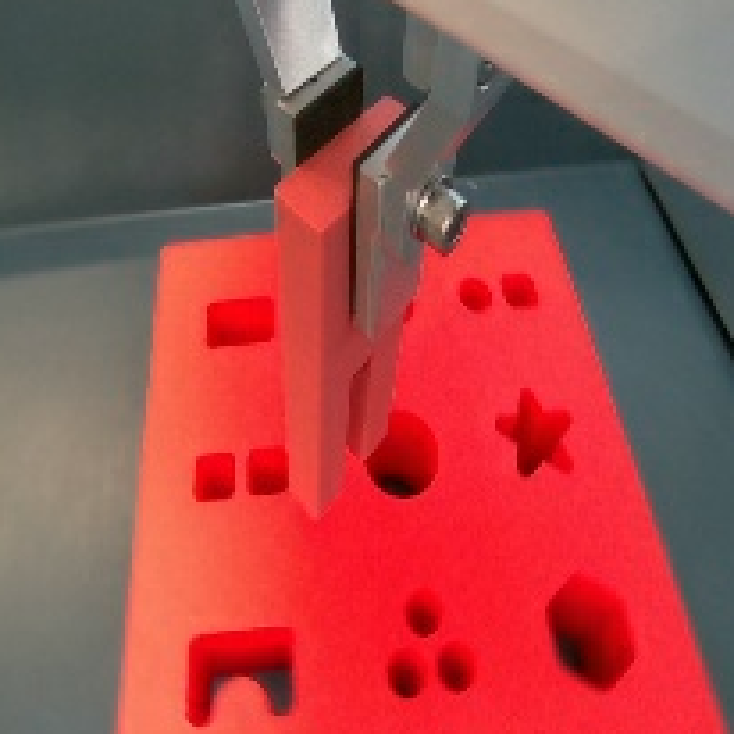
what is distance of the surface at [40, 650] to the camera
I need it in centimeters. 25.5 cm
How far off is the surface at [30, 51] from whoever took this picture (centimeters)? 32.9 cm
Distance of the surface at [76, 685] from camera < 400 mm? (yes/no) Yes
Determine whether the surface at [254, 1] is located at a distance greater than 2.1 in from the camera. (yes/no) Yes
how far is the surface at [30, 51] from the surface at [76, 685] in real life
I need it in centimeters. 28.1 cm
